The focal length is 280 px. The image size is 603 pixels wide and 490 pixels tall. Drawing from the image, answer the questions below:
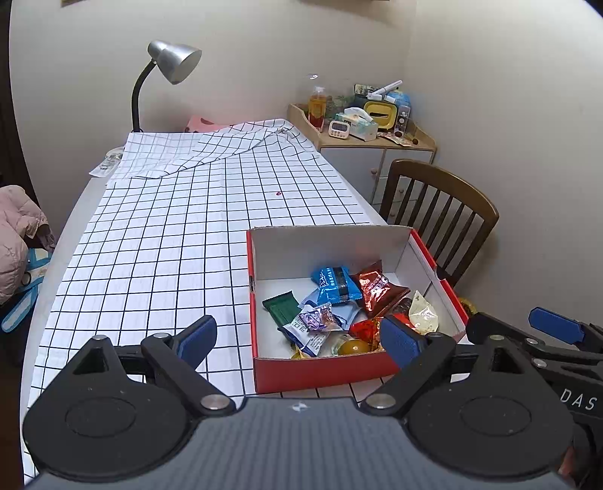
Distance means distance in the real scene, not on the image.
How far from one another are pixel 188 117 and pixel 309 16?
2.245 ft

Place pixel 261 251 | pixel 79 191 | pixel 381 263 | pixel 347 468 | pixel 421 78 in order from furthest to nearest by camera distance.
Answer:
pixel 421 78 > pixel 79 191 > pixel 381 263 > pixel 261 251 > pixel 347 468

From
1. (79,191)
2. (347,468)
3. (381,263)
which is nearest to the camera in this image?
(347,468)

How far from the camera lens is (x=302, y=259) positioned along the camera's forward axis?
47.7 centimetres

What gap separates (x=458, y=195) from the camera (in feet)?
2.99

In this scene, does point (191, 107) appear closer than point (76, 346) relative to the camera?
No

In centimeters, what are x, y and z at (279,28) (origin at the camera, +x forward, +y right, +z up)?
(89.6, -8.0, 91.3)

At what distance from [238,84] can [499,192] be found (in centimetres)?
114.3

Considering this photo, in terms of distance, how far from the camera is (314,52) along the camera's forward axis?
1.01 metres

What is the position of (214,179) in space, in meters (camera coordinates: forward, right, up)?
(0.756, -0.238, 0.200)

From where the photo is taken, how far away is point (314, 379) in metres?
0.32

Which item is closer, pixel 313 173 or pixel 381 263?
pixel 381 263

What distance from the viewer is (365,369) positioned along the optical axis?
32.3cm

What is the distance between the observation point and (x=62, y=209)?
3.305ft

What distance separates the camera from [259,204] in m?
0.68

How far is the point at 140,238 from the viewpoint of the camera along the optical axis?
54.2 cm

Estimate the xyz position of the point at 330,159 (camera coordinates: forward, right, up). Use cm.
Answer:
(100.9, 11.9, 33.9)

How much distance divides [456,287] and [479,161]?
0.59 meters

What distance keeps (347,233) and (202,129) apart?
2.819 ft

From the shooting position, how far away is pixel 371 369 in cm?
32.5

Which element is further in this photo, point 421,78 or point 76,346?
point 421,78

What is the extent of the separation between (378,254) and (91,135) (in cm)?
119.9

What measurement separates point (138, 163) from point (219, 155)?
0.931 ft
